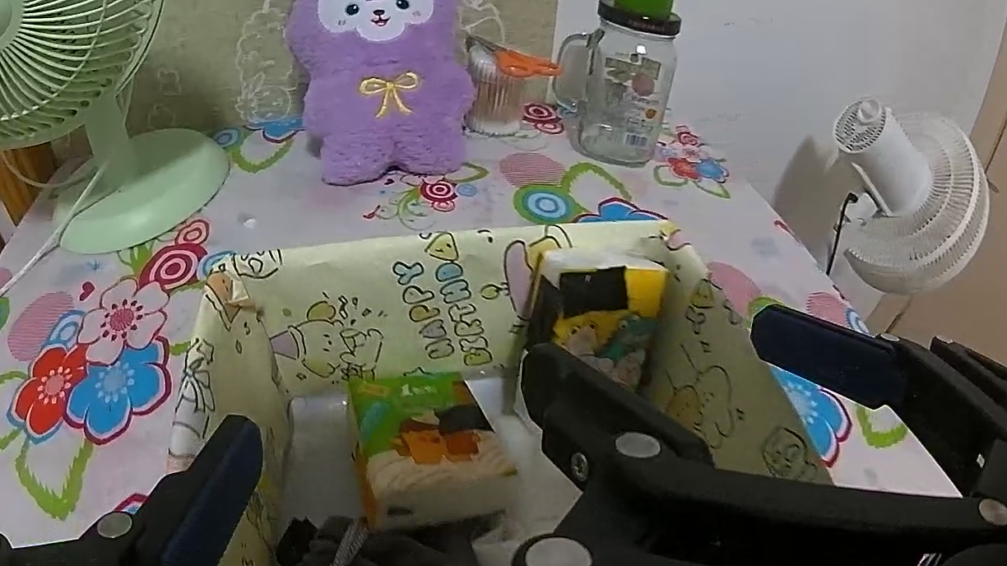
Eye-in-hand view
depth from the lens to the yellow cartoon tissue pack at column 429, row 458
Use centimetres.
~17.1 cm.
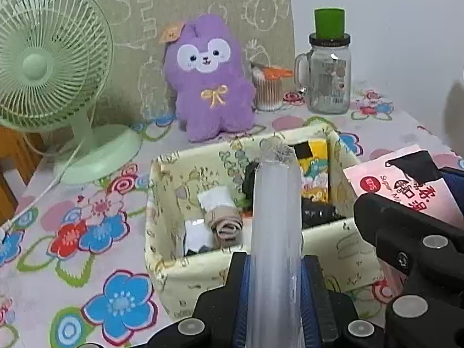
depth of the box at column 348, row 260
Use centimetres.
~26.2 cm.
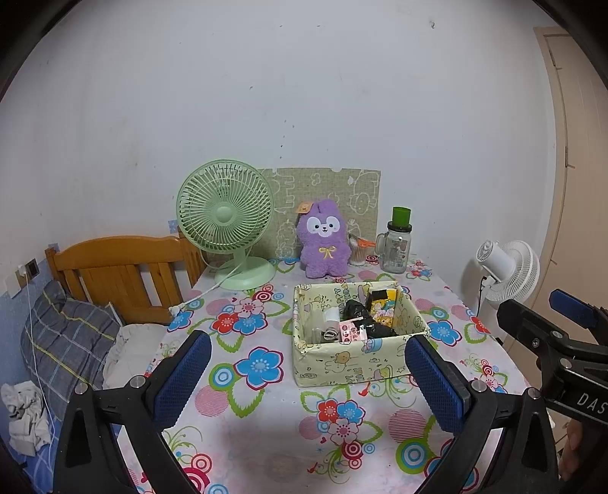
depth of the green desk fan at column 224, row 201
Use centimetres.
~44.3 cm.
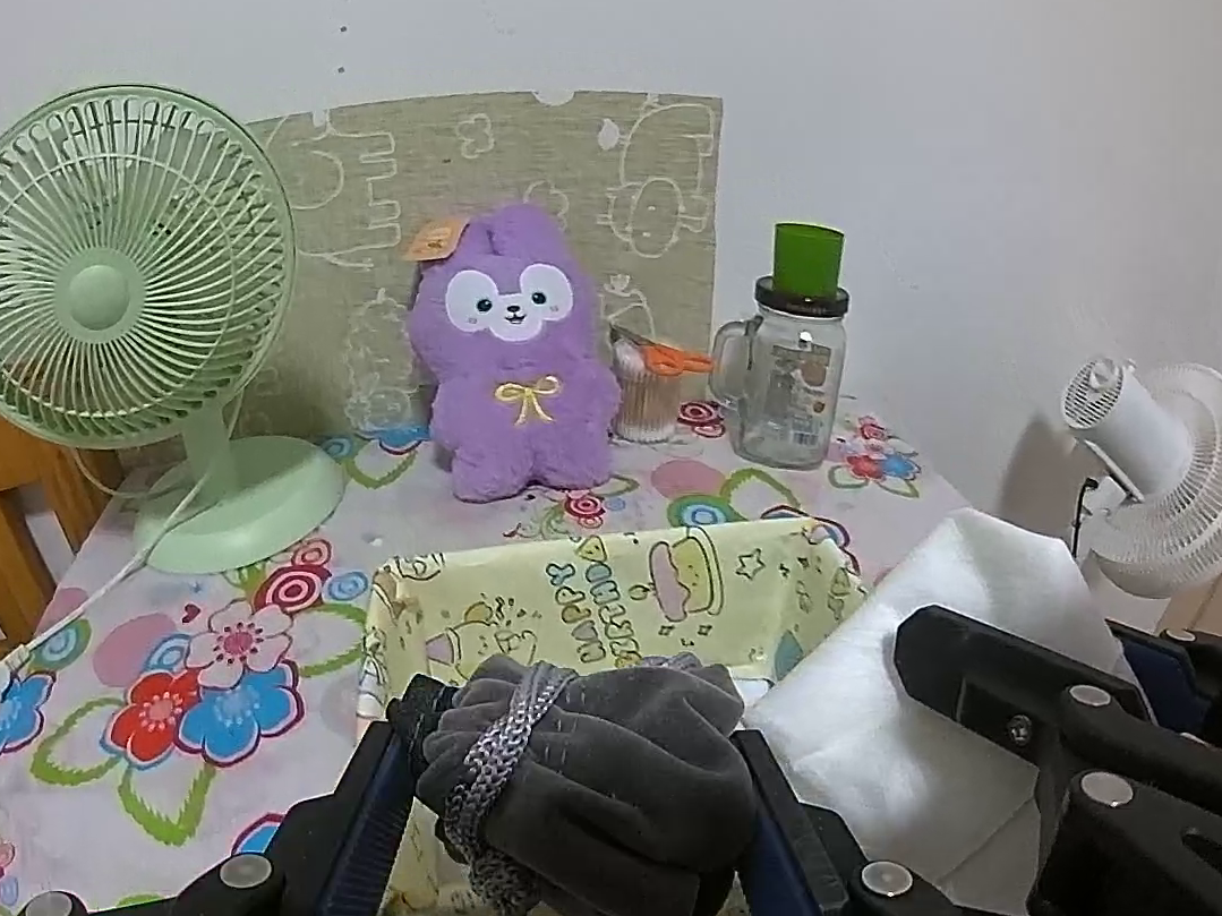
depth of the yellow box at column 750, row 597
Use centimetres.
~31.2 cm.
